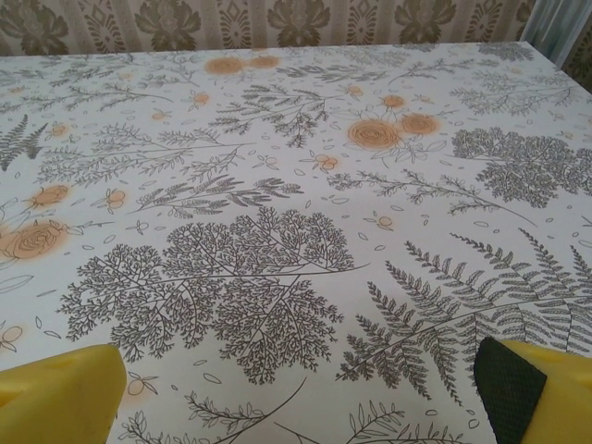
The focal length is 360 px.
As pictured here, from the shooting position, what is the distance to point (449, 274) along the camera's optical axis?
0.198 m

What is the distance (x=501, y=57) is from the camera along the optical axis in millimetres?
382

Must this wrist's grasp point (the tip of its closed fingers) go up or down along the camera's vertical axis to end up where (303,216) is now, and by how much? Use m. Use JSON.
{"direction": "up", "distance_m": 0.039}

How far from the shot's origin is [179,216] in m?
0.226

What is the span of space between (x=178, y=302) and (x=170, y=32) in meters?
0.328

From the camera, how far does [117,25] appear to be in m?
0.379

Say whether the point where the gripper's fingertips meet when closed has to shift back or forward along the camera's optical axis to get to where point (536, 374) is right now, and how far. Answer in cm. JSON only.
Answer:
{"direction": "back", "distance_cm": 2.1}

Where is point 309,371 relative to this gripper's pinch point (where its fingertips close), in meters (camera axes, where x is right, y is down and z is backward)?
(0.004, 0.032, -0.069)

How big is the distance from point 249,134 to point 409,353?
7.78 inches

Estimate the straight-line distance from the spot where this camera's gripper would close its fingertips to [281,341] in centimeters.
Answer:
8.2

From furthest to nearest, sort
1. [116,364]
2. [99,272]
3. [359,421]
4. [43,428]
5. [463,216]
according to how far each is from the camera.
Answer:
[463,216] > [99,272] > [359,421] > [116,364] > [43,428]

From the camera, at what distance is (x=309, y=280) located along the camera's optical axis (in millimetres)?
195

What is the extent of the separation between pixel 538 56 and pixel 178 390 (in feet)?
1.506

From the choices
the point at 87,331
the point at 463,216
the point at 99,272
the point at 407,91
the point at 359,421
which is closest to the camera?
the point at 359,421

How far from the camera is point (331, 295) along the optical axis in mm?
189

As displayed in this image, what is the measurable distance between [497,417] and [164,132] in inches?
11.04

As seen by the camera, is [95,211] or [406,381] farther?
[95,211]

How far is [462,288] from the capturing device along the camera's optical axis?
19.2 cm

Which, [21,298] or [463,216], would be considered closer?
[21,298]

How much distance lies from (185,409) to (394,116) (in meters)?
0.262

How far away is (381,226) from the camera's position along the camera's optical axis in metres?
0.221

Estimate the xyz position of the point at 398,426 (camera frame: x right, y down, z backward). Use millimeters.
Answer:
(41, 84, -147)

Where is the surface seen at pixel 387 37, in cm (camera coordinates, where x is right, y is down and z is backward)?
(10.1, -21.1, -41.1)

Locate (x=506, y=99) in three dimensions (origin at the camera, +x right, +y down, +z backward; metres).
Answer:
(0.188, -0.111, -0.324)

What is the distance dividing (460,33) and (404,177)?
0.894 feet

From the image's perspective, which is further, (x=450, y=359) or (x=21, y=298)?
(x=21, y=298)

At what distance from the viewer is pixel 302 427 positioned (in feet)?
0.482
